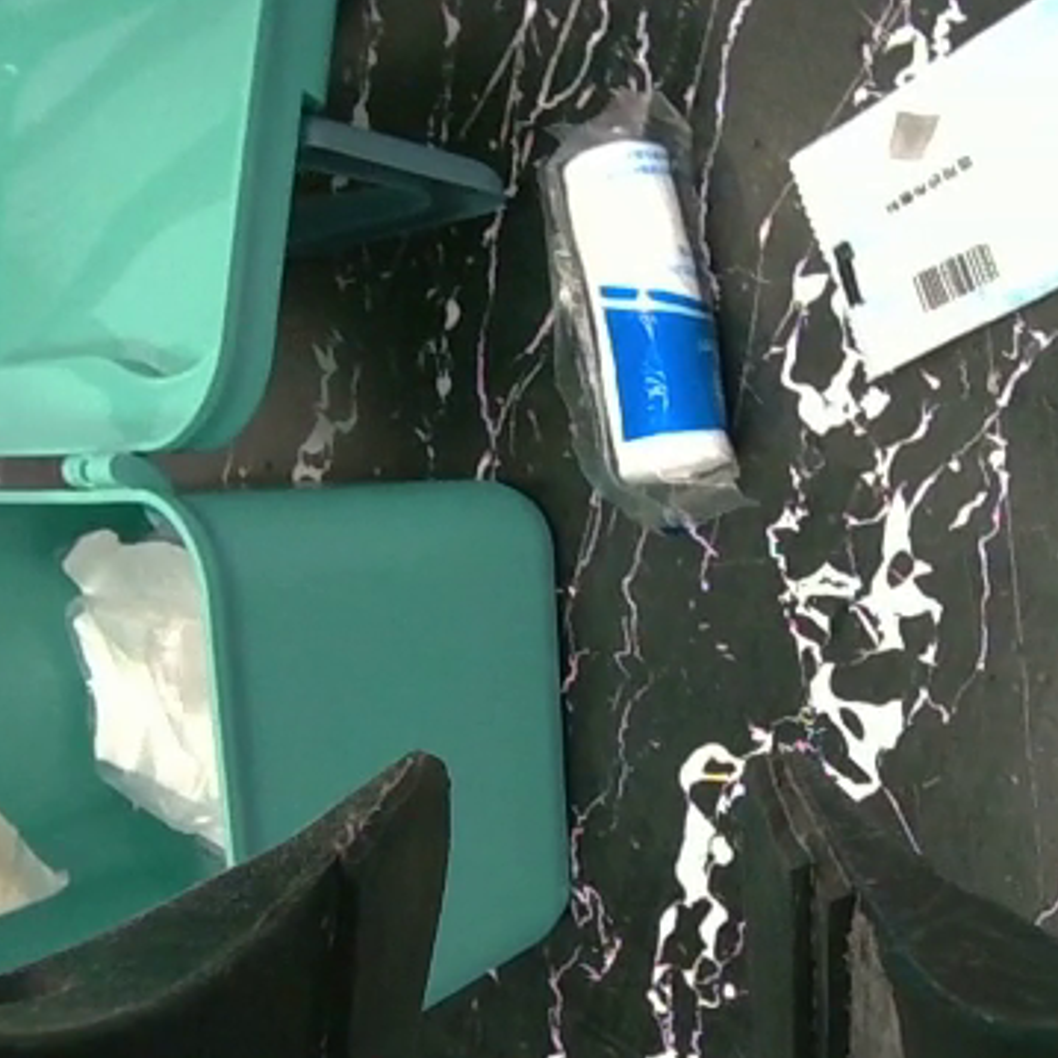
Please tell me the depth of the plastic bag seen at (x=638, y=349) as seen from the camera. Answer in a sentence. The distance from the camera to the plastic bag seen at (x=638, y=349) is 288 millimetres.
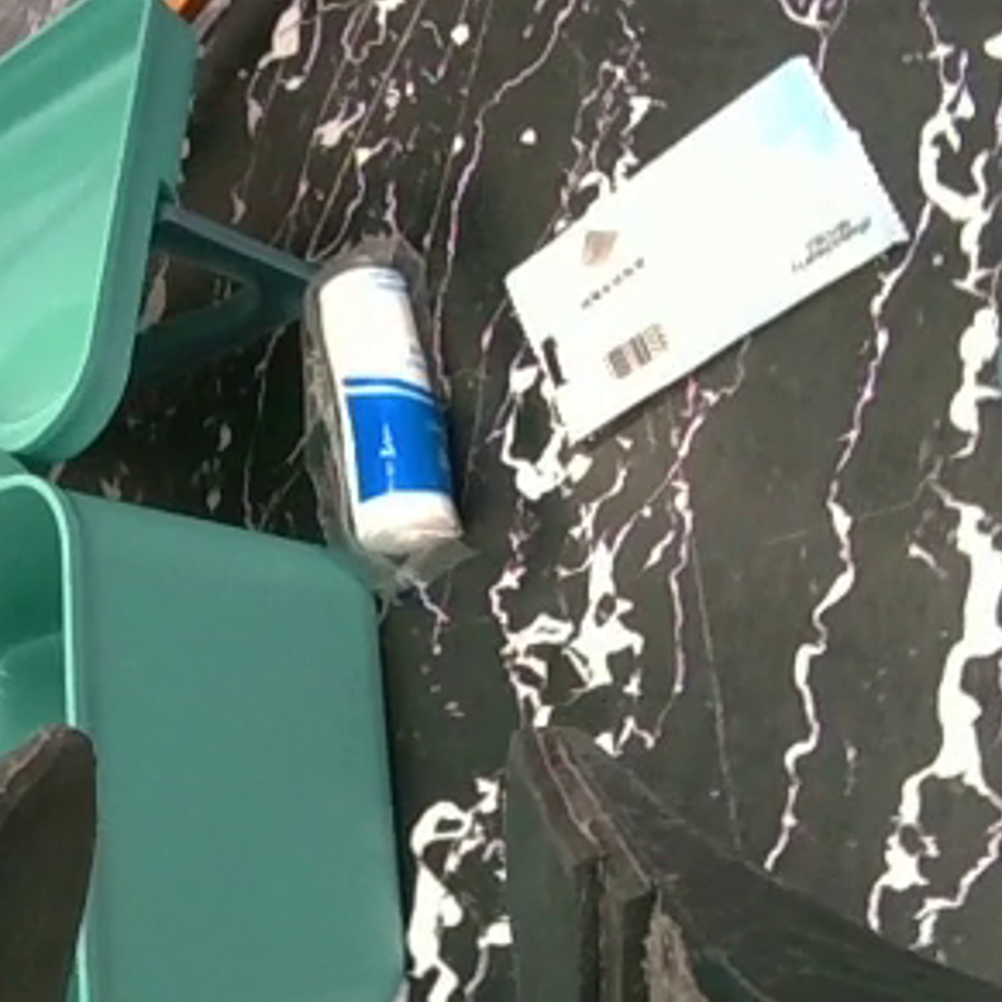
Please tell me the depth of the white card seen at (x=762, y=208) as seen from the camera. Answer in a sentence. The distance from the camera to the white card seen at (x=762, y=208) is 347 millimetres.
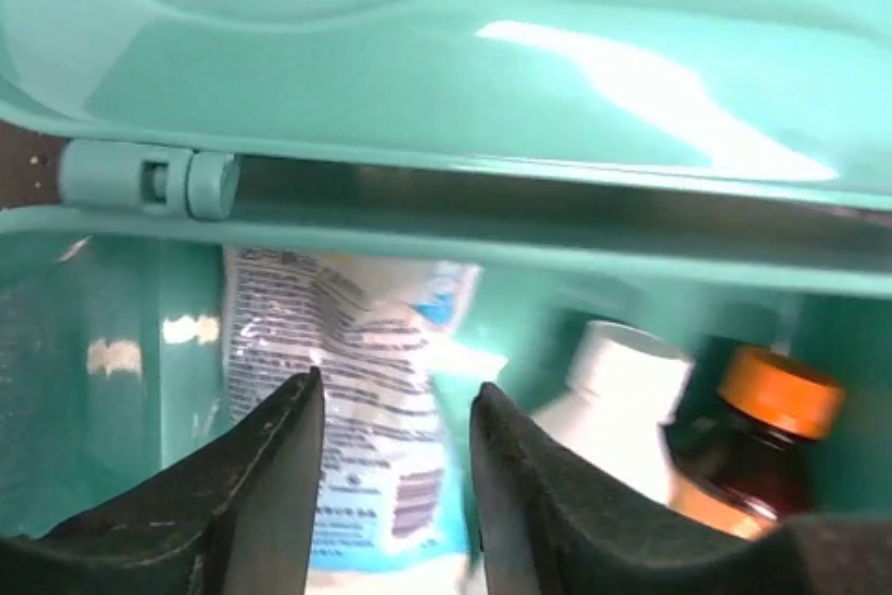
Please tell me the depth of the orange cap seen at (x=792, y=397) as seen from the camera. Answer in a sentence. The distance from the camera to the orange cap seen at (x=792, y=397) is 206 millimetres.
